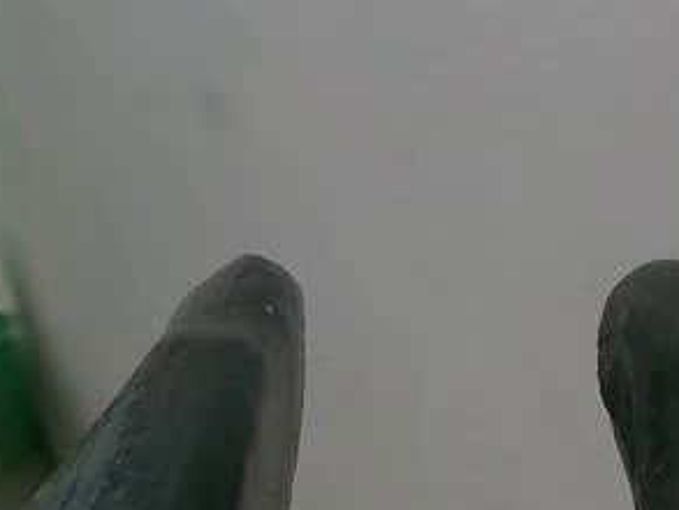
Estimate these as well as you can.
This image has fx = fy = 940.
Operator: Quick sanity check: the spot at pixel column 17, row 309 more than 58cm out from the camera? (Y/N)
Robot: Y.
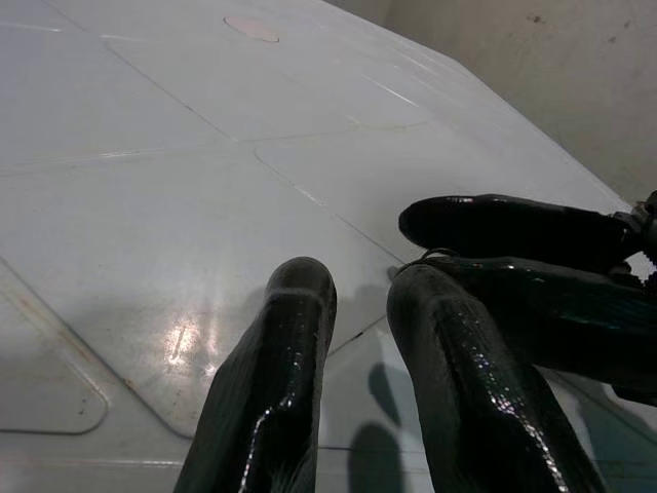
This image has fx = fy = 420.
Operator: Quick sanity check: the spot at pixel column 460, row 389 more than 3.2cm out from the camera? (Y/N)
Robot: Y.
